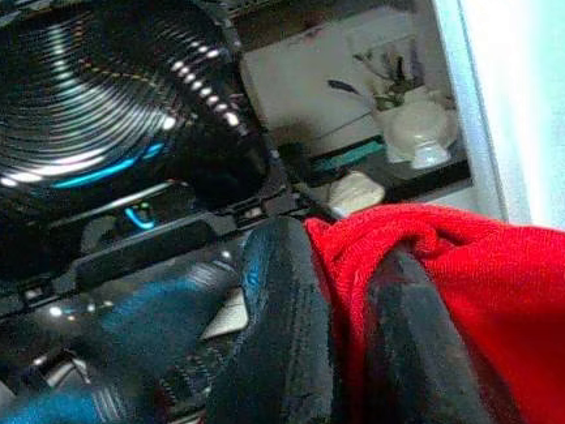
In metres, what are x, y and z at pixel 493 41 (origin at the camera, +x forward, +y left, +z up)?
(0.309, -0.124, 0.101)

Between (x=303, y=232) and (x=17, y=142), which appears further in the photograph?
(x=17, y=142)

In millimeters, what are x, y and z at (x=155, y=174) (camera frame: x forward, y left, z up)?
(679, 161, 48)

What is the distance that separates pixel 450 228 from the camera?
8.8 cm

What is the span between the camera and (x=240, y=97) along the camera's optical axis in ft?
2.32

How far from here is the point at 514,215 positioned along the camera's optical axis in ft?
1.09

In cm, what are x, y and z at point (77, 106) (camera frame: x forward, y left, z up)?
(65.6, 25.1, 12.9)

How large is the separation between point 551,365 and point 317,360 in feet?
0.14

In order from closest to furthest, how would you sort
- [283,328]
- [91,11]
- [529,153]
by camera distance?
1. [283,328]
2. [529,153]
3. [91,11]

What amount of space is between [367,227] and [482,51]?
271 mm

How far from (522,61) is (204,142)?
468 millimetres

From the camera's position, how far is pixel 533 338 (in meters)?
0.08

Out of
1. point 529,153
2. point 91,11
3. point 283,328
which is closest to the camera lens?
point 283,328

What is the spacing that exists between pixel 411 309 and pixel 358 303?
0.01 meters

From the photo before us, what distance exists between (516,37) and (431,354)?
0.938 feet

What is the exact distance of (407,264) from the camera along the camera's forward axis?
0.08 m

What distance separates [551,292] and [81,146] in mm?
661

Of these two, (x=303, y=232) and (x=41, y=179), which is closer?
(x=303, y=232)

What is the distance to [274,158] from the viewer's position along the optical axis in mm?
741

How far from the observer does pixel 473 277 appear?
83mm

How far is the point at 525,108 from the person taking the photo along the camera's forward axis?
0.995 ft

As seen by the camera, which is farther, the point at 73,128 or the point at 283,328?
the point at 73,128

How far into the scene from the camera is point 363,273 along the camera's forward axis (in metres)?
0.08
